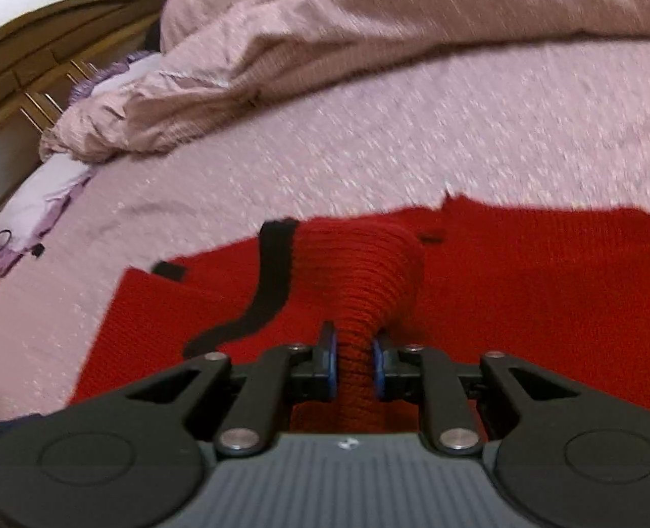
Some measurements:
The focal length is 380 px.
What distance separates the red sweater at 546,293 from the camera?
16.9cm or so.

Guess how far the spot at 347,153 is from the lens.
I'd say 38.3cm.

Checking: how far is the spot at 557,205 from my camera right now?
The depth is 22.6cm.

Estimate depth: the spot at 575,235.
18.8cm.

